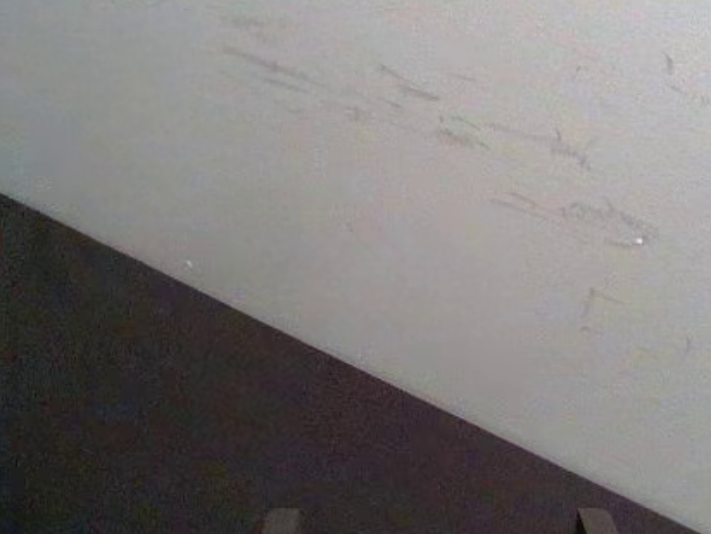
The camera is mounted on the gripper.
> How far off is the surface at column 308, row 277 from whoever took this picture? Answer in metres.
around 0.454 metres
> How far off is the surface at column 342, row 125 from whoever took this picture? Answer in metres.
around 0.416 metres
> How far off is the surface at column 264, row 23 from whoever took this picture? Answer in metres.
around 0.415 metres
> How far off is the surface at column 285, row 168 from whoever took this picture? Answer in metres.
around 0.437 metres
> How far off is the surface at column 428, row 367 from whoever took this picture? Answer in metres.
around 0.441 metres
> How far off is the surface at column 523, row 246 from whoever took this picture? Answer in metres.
around 0.397 metres
